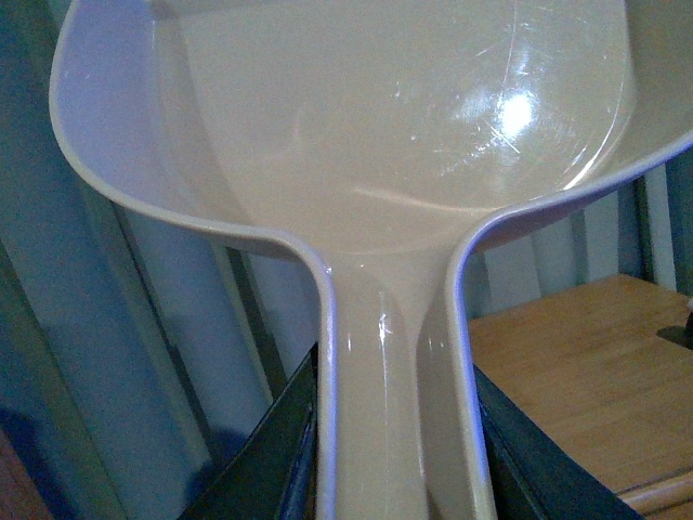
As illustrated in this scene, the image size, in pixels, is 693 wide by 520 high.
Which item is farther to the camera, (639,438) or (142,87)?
(639,438)

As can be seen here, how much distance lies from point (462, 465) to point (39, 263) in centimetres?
72.7

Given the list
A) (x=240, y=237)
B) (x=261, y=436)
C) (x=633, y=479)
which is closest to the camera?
(x=261, y=436)

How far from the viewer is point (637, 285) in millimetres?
725

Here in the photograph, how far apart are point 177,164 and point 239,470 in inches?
5.64

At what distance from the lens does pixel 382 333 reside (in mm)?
93

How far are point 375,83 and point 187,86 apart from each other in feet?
0.269

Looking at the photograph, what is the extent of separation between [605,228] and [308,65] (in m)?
0.749

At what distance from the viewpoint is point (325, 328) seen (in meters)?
0.082

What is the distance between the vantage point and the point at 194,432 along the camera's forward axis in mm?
732

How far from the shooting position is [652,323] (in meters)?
0.604

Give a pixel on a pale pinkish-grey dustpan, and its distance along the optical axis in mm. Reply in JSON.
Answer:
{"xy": [390, 142], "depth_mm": 167}

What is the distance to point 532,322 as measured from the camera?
0.698m

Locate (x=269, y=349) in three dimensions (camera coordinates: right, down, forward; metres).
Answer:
(-0.128, 0.138, 0.712)

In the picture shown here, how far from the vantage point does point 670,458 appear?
0.395m

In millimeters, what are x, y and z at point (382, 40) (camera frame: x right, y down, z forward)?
(15, -93, 178)

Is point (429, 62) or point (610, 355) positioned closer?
point (429, 62)

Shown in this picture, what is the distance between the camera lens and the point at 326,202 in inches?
6.40
